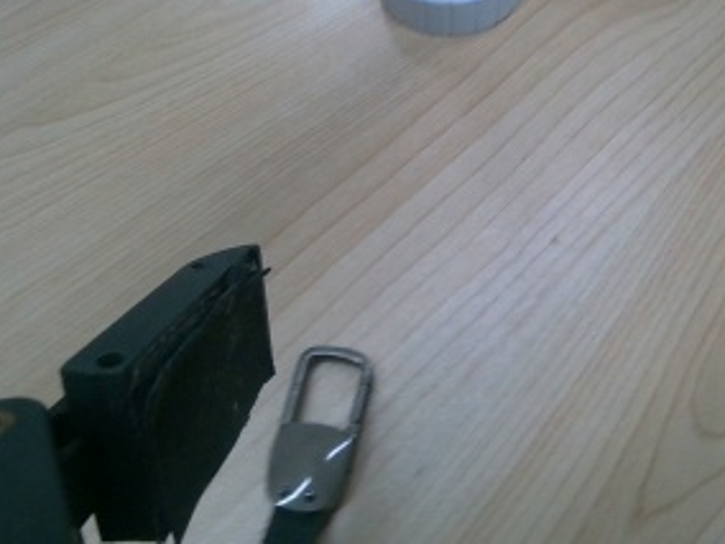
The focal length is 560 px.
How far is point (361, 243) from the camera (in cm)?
17.6
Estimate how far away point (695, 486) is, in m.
0.144
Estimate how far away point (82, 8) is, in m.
0.226
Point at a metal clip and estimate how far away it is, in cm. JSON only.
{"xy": [315, 448], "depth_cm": 14.4}
